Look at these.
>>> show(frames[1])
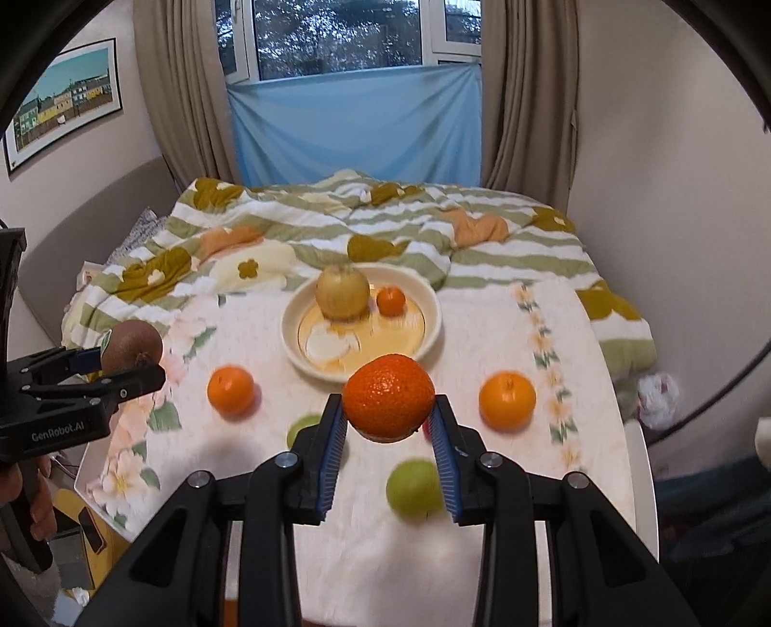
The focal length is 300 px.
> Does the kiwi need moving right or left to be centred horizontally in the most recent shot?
right
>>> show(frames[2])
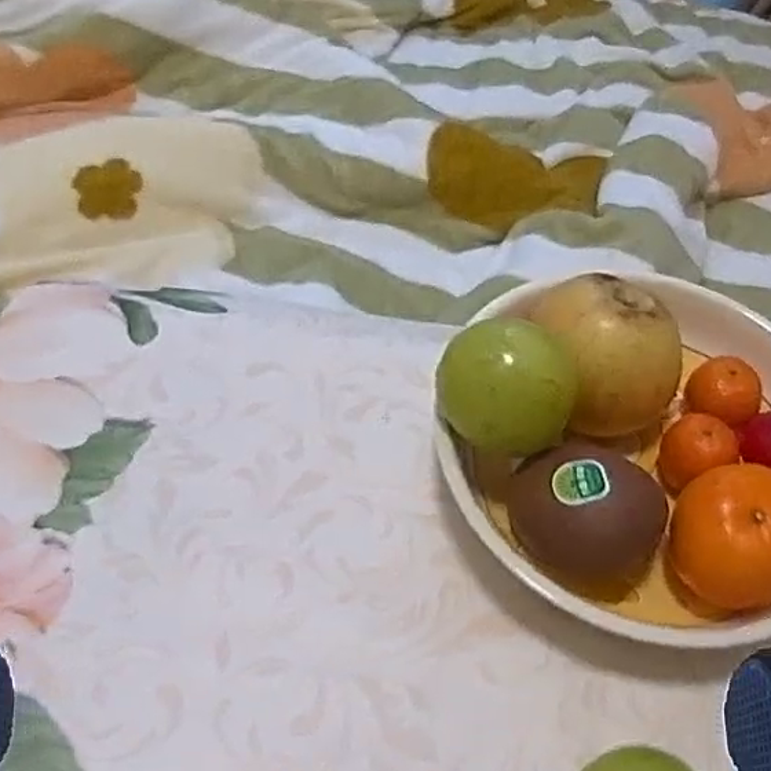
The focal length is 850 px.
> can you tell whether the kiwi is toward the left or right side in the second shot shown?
right
